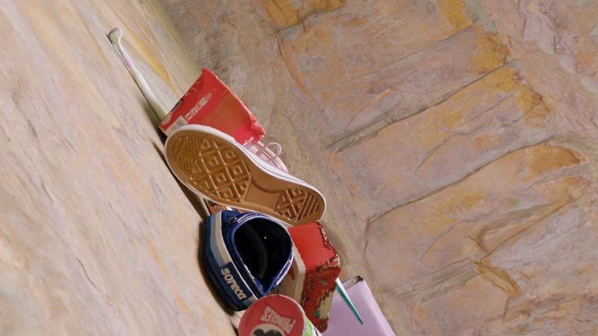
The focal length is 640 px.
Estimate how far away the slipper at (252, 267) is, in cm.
77.3
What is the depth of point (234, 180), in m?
0.835
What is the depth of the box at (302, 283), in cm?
88.3
